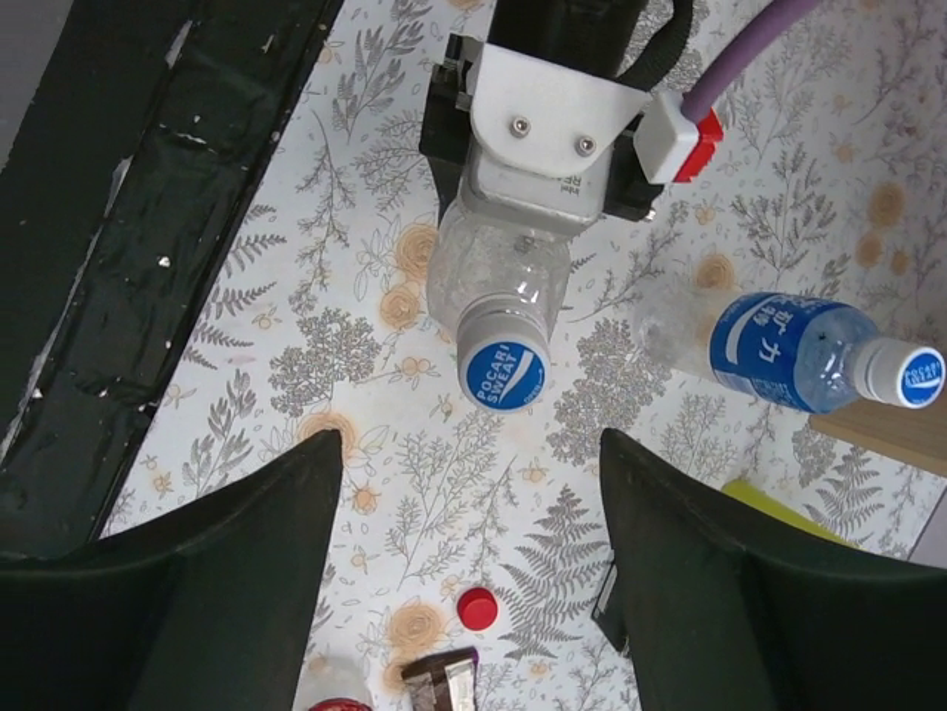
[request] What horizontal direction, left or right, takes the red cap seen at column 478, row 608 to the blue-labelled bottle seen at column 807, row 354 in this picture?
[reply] right
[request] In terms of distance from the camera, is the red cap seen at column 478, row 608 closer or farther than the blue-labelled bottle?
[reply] farther
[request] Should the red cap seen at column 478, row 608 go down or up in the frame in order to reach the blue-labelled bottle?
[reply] up
